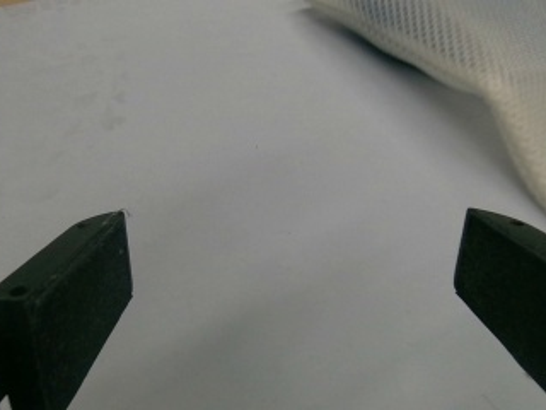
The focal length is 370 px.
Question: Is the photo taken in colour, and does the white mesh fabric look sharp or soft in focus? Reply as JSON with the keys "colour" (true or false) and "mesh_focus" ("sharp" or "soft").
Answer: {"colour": true, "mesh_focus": "soft"}

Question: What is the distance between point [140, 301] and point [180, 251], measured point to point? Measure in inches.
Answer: 1.0 in.

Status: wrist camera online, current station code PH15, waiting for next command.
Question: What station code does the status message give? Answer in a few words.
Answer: PH15

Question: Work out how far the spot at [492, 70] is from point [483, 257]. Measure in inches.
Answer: 5.0 in.

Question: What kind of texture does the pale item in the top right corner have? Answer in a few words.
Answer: A mesh of small holes

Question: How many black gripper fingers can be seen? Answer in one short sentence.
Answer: There are two black gripper fingers in view.

